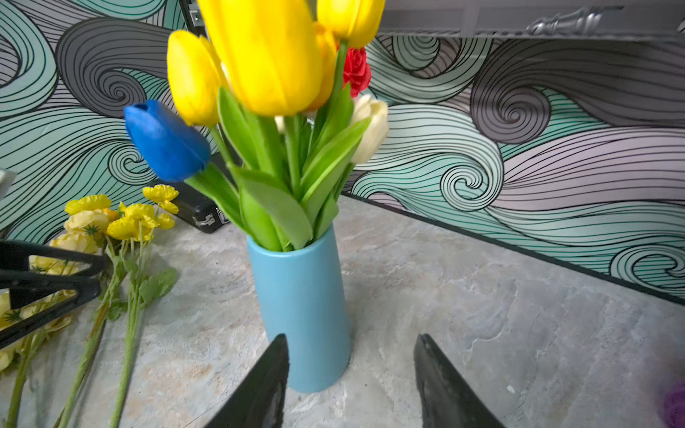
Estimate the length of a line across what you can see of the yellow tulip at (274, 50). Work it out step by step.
Actual span ≈ 3.3 cm
Edge pixels: (222, 62), (316, 42)
Span in pixels = √((316 - 222)² + (62 - 42)²) = 96 px
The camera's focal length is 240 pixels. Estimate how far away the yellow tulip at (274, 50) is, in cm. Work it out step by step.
Depth = focal length · actual span / span in pixels = 240 · 3.3 / 96 = 8.2 cm
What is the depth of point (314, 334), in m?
0.240
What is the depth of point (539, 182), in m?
0.447
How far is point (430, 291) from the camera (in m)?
0.416
